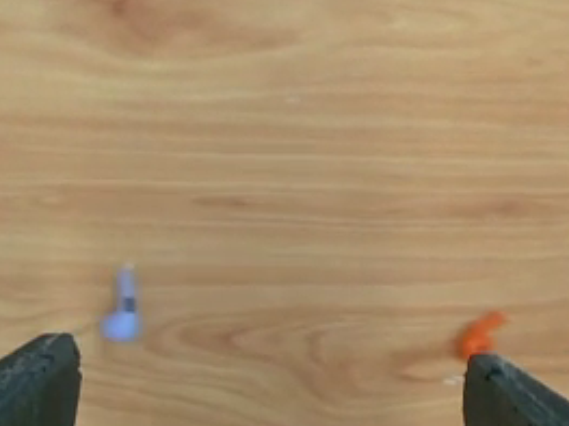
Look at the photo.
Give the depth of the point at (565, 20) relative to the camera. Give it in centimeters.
I'd say 50.9 cm.
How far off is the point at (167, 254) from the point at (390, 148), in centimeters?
My estimate is 13.3 cm.
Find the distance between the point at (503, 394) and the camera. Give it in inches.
I'd say 4.8 in.
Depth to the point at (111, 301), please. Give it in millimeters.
Around 383 mm.
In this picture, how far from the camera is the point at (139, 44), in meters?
Somewhere near 0.435 m.
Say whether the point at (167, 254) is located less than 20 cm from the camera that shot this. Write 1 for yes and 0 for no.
0
